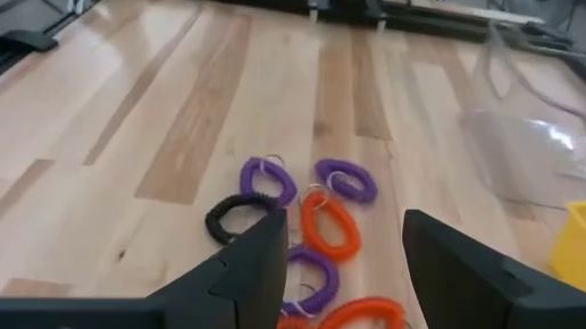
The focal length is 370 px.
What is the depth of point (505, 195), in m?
0.341
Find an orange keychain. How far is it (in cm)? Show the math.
Position in the image: (318, 201)
Endpoints: (302, 202), (353, 253)
Size in pixels = sqrt((353 - 302)**2 + (253 - 202)**2) = 72 px
True size ~ 5.7 cm
Distance from the camera = focal length * true size / size in pixels = 370 * 5.7 / 72 = 29.3 cm
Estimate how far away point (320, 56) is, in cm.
49.3
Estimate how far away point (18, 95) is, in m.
0.350
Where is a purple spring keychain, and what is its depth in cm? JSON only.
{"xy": [311, 305], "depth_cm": 23.3}
